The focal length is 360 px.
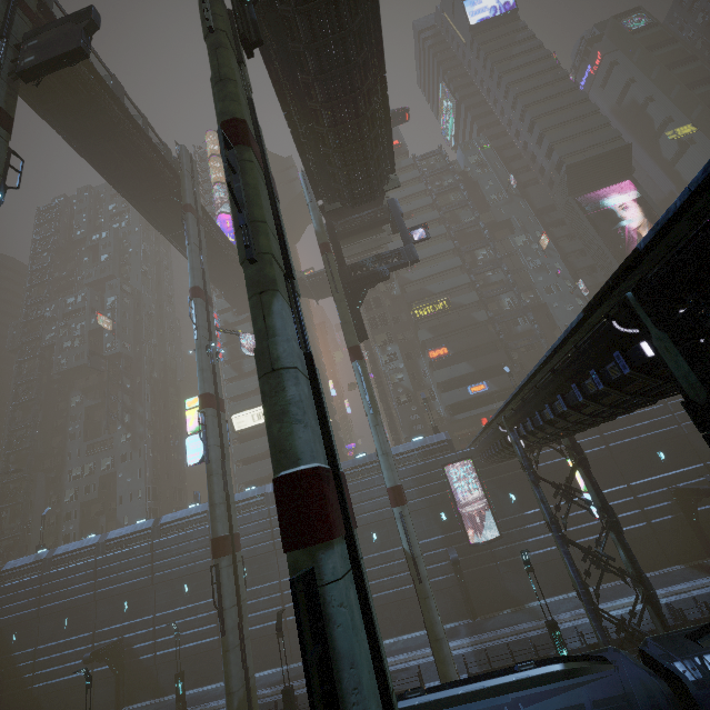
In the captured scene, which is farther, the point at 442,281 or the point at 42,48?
the point at 442,281

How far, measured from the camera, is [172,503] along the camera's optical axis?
56.0 metres

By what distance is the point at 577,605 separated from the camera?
24.5m

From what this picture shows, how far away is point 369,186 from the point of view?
23.2 m

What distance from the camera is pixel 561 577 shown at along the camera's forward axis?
90.1 feet

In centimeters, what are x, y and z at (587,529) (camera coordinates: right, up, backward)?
(1828, -1371, -2804)

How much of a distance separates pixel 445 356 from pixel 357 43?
34.2m

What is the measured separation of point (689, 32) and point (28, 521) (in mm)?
150179

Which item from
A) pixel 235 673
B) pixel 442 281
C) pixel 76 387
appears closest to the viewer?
pixel 235 673

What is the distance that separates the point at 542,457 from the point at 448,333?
66.1ft

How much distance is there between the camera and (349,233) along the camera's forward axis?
103 feet

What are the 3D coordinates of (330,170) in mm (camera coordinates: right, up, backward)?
(-1496, 11315, -21753)

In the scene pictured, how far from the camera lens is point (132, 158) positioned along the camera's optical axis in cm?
3053

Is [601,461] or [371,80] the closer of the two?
[371,80]

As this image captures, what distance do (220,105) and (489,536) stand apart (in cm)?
3263

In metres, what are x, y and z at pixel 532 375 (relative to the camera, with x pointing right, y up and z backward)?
(6.22, -0.69, -12.45)

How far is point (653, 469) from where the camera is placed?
28807mm

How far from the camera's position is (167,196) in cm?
3363

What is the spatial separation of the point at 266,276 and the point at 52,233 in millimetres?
90278

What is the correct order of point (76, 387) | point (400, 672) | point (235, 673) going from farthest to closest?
point (76, 387)
point (400, 672)
point (235, 673)

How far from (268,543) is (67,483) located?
42.1m

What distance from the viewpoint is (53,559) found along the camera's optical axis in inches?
1408

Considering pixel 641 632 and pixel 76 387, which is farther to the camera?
pixel 76 387
